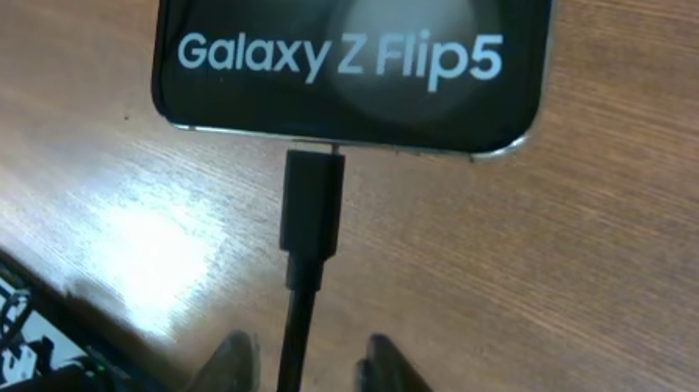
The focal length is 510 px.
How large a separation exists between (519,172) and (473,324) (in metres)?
0.08

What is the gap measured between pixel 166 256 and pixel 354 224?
0.15 metres

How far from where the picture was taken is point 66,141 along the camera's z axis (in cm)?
39.6

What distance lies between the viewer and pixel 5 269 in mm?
423

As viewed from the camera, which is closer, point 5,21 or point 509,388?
point 509,388

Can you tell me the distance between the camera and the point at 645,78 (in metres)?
0.23

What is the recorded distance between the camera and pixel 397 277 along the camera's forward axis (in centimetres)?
28.0

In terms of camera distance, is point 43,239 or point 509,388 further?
point 43,239

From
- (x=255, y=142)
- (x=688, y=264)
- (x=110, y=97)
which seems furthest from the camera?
(x=110, y=97)

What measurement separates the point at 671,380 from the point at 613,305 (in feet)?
0.12

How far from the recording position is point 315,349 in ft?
0.99

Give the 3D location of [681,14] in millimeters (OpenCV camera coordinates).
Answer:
(141, -77, 222)

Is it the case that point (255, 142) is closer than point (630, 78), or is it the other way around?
point (630, 78)

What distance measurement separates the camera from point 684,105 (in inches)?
8.77

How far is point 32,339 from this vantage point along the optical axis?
371 millimetres

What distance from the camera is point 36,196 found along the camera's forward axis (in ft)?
1.36

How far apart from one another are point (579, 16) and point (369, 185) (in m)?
0.13

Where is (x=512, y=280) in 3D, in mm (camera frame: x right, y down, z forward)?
(78, 41, 255)

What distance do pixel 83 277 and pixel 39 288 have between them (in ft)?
0.18

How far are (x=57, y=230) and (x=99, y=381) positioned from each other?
0.455ft

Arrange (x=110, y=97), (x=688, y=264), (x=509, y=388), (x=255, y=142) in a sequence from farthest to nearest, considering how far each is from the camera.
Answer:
1. (x=110, y=97)
2. (x=255, y=142)
3. (x=509, y=388)
4. (x=688, y=264)

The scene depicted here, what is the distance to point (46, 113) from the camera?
40.6cm

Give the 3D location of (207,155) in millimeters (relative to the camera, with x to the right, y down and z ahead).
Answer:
(-96, -27, 334)
